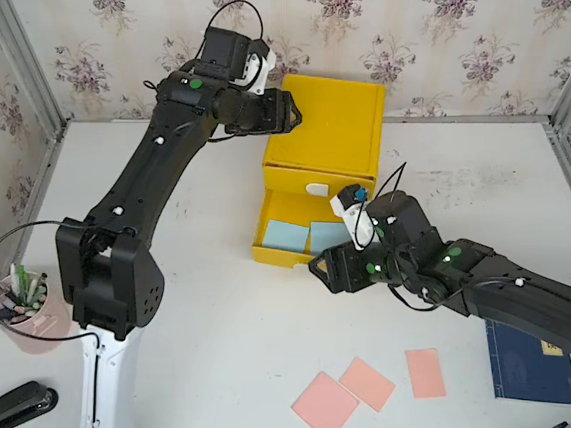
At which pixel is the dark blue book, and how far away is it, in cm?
(522, 370), 86.0 cm
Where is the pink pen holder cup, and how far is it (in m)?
(1, 296), 0.835 m
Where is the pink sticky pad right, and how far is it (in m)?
(425, 369), 0.877 m
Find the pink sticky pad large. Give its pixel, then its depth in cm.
(325, 404), 83.8 cm
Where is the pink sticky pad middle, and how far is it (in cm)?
(362, 380), 86.6 cm
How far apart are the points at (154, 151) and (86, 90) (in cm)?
70.3
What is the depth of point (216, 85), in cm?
65.0
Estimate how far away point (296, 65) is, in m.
1.16
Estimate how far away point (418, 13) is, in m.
1.07
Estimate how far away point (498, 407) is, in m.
0.83
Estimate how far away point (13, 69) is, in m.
1.10
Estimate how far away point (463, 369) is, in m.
0.88
